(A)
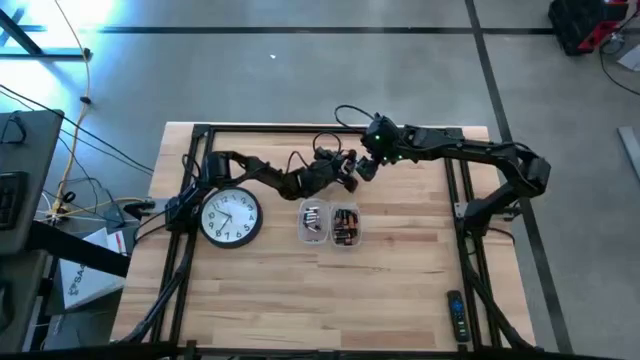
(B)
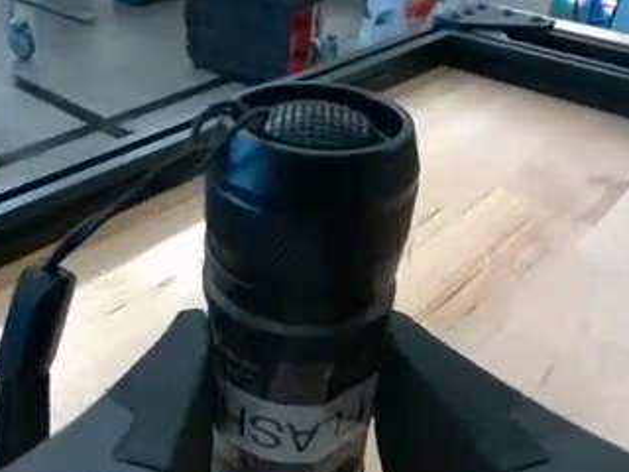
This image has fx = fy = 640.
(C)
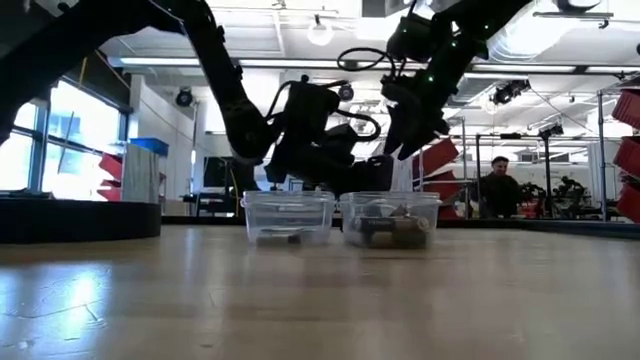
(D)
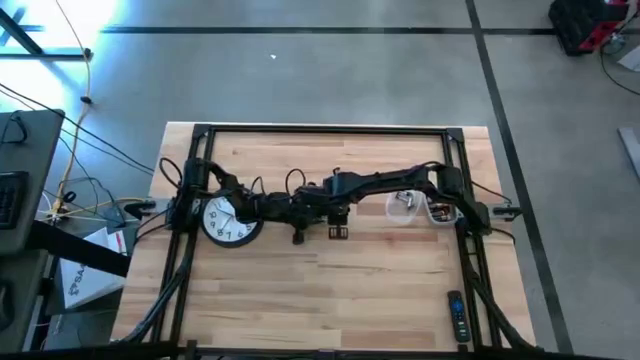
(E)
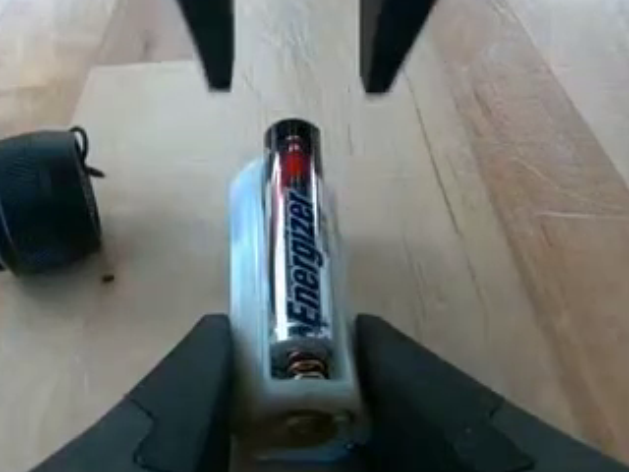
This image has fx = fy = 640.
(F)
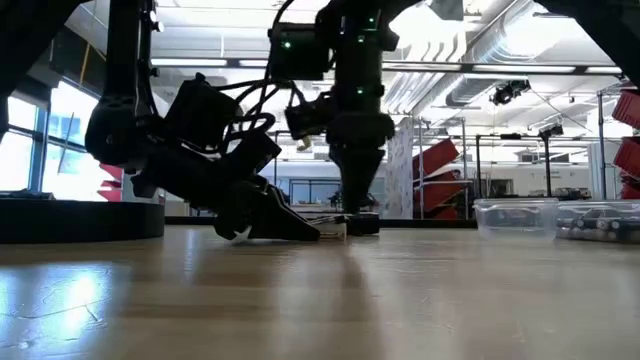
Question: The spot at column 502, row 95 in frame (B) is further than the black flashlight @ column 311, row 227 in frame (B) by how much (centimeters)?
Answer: Roughly 32.4 centimetres.

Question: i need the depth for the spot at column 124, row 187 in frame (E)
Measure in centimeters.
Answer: It's 14.3 centimetres away.

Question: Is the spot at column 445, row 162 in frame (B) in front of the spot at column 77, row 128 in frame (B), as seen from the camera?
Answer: yes

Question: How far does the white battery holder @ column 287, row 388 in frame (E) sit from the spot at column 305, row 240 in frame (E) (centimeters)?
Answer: Close to 2.4 centimetres.

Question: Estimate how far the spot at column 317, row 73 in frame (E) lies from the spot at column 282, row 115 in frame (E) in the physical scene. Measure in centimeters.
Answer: They're about 2.1 centimetres apart.

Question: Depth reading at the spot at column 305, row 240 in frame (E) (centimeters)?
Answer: 9.8 centimetres from the camera.

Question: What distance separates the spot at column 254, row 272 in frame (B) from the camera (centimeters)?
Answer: It's roughly 8.4 centimetres from the lens.

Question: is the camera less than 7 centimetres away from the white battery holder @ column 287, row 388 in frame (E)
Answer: no

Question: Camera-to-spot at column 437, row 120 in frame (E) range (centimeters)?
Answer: Roughly 16.0 centimetres.

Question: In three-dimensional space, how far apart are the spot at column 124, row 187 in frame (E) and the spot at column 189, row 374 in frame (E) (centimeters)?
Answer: I'd say 7.6 centimetres.

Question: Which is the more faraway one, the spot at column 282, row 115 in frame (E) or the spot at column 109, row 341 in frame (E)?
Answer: The spot at column 282, row 115 in frame (E).

